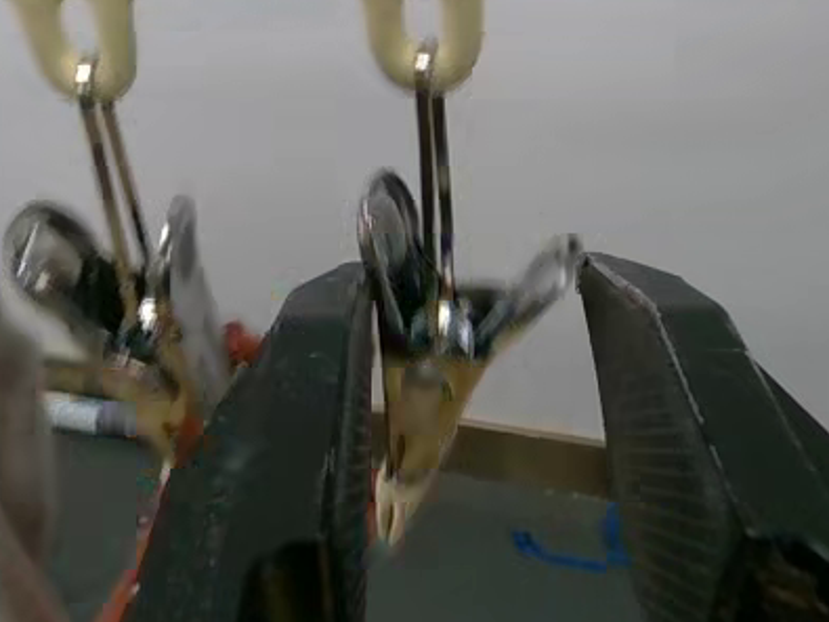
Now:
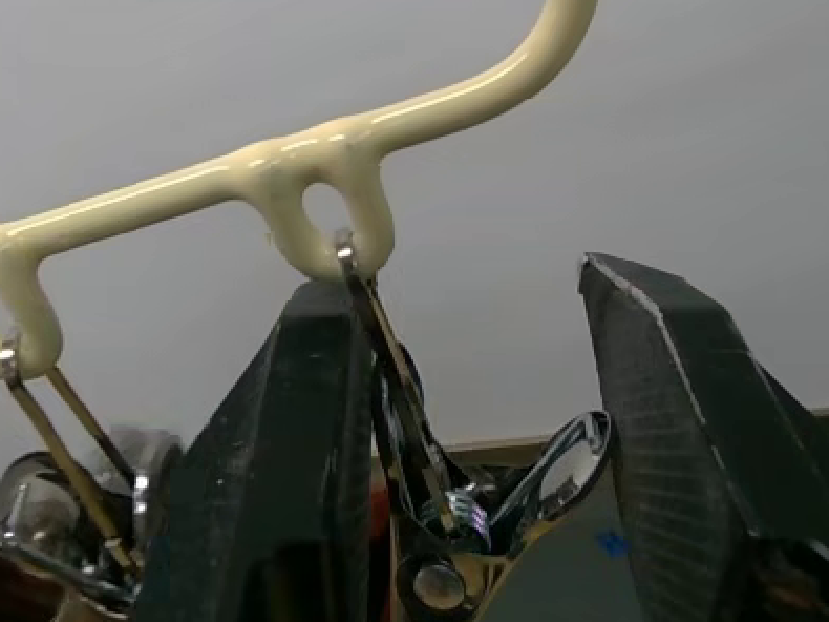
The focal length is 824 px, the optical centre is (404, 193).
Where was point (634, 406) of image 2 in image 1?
on the gripper
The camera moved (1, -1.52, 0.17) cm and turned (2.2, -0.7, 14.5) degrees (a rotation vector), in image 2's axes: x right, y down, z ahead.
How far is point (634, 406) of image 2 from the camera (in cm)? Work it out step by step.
Match in image 1: it moves with the camera, so can't triangulate
Depth ≈ 8.3 cm
